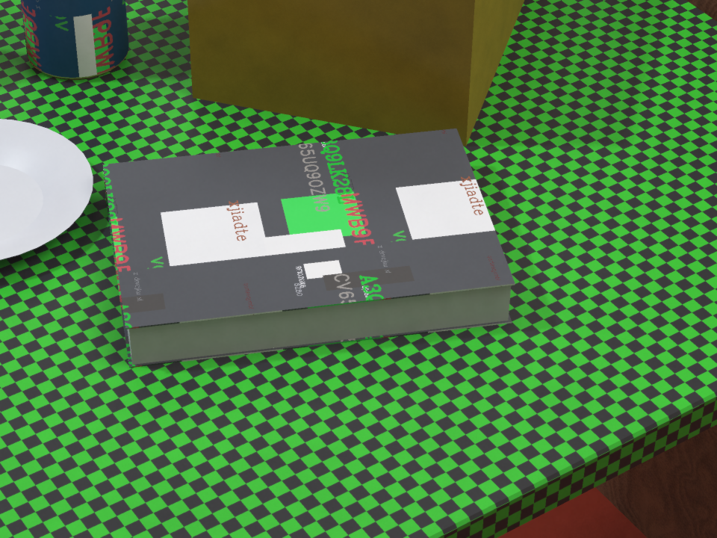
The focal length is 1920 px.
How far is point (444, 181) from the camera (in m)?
1.244
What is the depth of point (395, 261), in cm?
118.3
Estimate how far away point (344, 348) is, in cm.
117.0
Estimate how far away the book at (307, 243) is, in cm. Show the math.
Real size ≈ 23.7 cm
Opposite edges: (115, 266), (491, 222)
Size in the image = √((491 − 115)² + (266 − 222)²) = 379 px
Distance = focal length × real size ÷ size in the image = 1920 × 23.7 ÷ 379 = 120.1 cm
